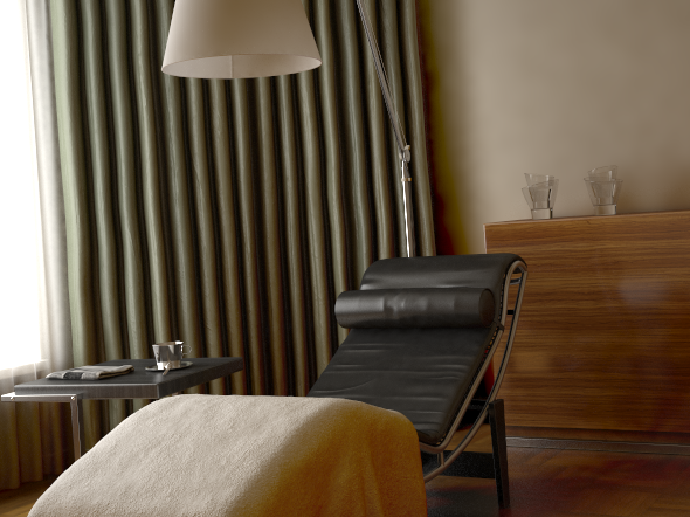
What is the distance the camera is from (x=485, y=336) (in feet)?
11.0

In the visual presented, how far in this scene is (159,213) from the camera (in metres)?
4.23

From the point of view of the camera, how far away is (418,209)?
14.8 feet

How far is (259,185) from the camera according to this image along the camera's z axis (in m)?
4.42

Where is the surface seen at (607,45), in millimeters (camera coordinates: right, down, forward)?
(1101, -896, 4225)

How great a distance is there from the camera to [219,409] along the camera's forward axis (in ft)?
8.77

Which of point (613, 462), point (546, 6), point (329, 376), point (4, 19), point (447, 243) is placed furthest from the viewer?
point (447, 243)

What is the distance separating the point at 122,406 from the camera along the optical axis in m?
4.25

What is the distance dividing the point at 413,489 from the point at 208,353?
1.71 m

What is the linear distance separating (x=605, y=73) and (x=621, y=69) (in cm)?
7

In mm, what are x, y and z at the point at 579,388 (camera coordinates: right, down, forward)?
(903, 502, 3949)

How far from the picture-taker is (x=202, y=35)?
2762 millimetres

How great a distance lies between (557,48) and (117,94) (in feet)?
6.03

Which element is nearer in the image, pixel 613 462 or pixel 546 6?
pixel 613 462

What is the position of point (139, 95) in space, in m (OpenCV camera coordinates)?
(-0.82, -0.66, 4.22)

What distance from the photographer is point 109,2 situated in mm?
4185

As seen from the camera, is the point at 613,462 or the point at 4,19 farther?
the point at 4,19

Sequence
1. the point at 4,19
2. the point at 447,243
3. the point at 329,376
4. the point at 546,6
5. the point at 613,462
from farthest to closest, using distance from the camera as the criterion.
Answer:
1. the point at 447,243
2. the point at 546,6
3. the point at 4,19
4. the point at 613,462
5. the point at 329,376

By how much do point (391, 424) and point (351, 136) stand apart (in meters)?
1.95

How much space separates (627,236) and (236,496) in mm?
2083

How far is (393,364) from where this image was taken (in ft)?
11.2

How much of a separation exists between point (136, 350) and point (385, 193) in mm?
1209

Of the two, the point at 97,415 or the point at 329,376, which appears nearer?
the point at 329,376
